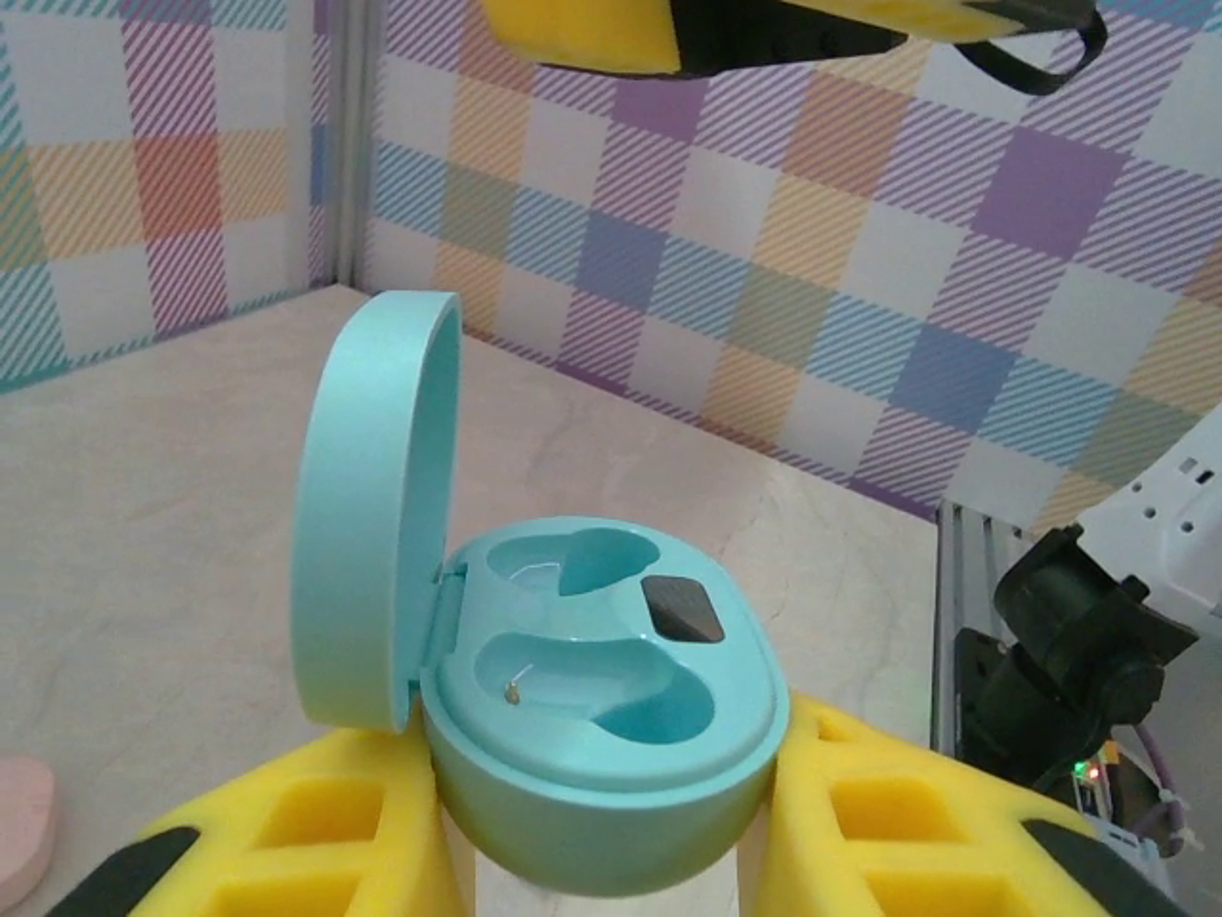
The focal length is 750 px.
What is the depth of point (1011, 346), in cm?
68.2
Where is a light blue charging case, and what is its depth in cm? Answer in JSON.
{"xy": [592, 669], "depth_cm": 8.1}
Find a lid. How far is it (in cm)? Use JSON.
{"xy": [371, 520], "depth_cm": 5.7}
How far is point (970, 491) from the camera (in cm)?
74.8
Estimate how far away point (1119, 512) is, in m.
0.400
